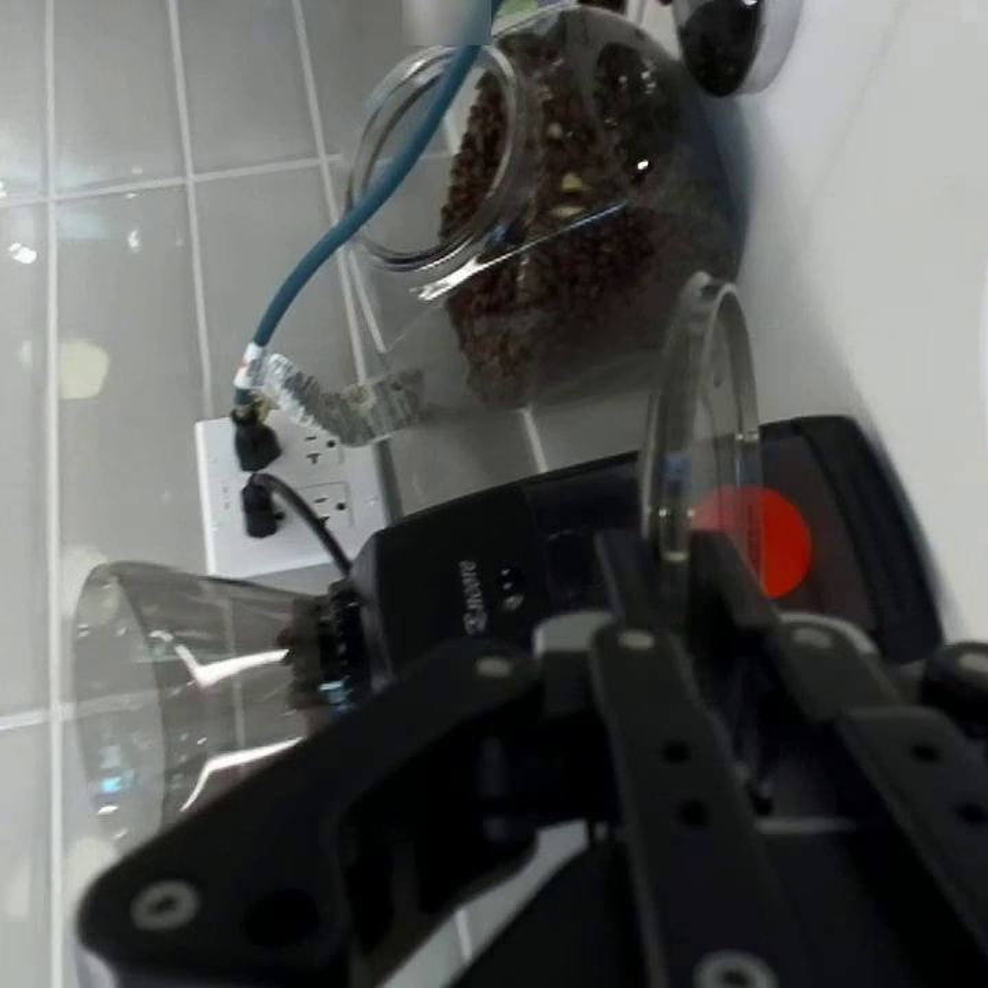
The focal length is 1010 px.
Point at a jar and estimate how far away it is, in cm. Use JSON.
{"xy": [548, 228], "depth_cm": 49.5}
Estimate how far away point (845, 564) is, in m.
0.397
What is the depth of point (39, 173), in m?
0.783
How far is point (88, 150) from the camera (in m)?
0.795
